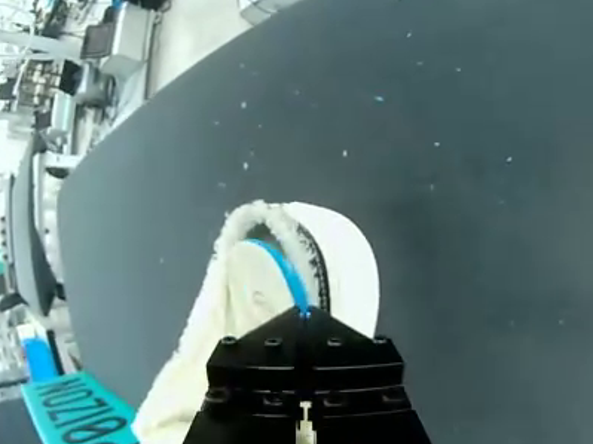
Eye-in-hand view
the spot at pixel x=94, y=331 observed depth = 40.7 centimetres.
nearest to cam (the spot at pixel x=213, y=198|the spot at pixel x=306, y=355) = The spot at pixel x=306, y=355.
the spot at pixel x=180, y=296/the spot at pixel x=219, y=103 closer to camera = The spot at pixel x=219, y=103.
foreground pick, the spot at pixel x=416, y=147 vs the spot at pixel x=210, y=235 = The spot at pixel x=416, y=147.
